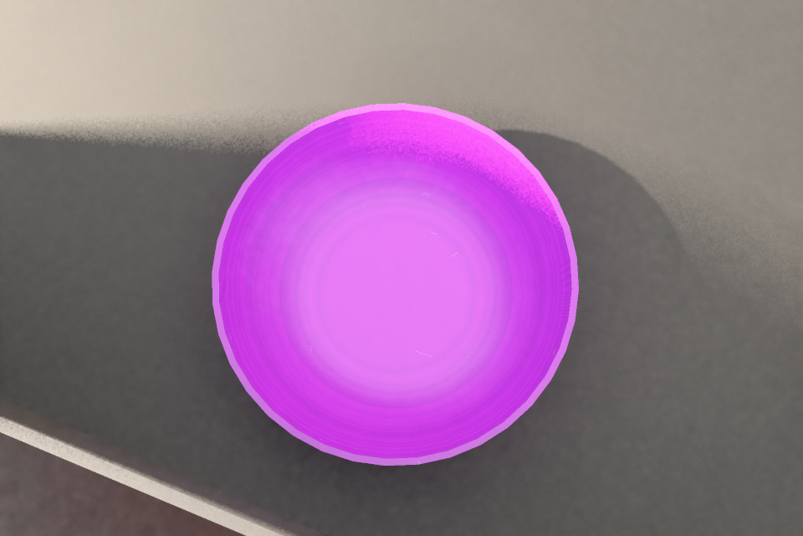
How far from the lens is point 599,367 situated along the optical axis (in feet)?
2.14

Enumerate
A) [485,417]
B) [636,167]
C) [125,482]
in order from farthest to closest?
1. [636,167]
2. [485,417]
3. [125,482]

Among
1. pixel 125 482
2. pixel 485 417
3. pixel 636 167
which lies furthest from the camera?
pixel 636 167

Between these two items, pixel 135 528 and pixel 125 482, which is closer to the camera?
pixel 125 482

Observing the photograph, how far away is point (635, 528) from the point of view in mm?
639

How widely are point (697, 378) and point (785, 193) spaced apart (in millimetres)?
99

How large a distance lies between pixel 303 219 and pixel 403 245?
0.05m

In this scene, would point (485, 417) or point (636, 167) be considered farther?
point (636, 167)

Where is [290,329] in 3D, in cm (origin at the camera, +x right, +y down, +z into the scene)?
(-5.1, 2.8, 64.7)

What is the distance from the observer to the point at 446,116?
0.63m

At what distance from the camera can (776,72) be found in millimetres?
676

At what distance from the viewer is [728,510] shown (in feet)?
2.10

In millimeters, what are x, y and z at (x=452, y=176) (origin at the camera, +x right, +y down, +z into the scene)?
(24, -43, 653)

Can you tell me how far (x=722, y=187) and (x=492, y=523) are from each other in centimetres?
19.2

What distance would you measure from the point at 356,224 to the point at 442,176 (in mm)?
47

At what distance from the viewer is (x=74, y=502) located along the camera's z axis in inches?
25.22

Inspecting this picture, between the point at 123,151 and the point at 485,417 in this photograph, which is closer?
the point at 485,417

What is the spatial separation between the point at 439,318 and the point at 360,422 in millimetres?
62

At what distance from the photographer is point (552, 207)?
62.4cm

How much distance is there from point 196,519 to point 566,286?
198 millimetres

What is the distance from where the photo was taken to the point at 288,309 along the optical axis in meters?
0.65

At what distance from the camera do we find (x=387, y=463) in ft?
1.98

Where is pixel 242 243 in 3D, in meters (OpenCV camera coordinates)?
(-0.072, -0.011, 0.634)
